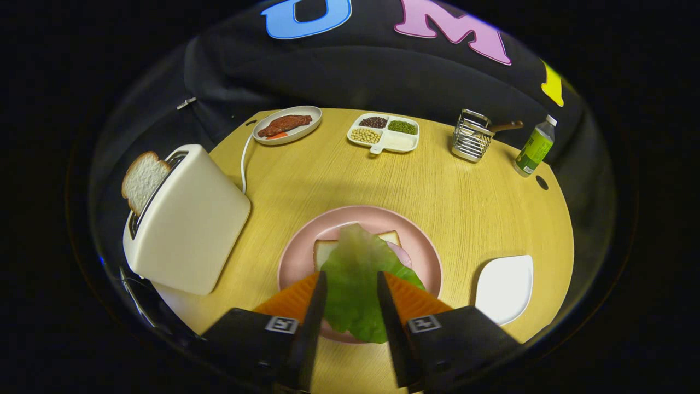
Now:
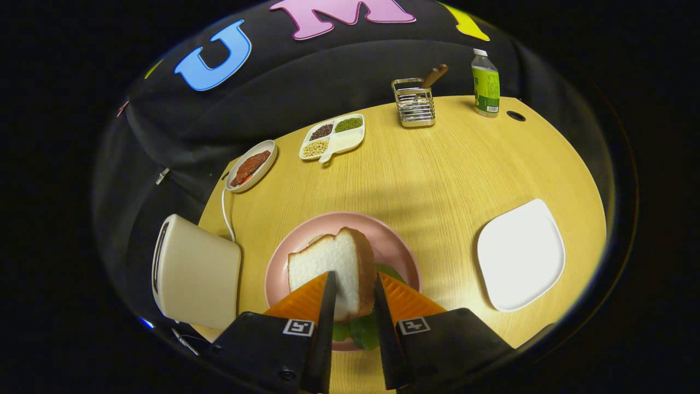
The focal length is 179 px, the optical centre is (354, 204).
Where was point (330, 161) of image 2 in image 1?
[378, 154]
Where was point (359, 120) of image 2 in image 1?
[413, 128]
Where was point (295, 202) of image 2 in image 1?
[330, 179]
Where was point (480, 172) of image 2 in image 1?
[499, 218]
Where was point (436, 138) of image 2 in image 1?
[475, 175]
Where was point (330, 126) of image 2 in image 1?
[384, 120]
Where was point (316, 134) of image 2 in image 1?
[368, 122]
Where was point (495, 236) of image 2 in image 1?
[492, 271]
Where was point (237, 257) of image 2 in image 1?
[245, 212]
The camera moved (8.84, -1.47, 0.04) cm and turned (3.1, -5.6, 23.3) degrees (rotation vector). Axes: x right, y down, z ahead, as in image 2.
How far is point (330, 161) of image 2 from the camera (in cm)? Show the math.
In image 1: (378, 154)
Lens distortion: too large to triangulate
Estimated depth ≈ 37.2 cm
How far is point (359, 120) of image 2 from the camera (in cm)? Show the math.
In image 1: (413, 128)
Lens distortion: too large to triangulate
Estimated depth ≈ 40.2 cm
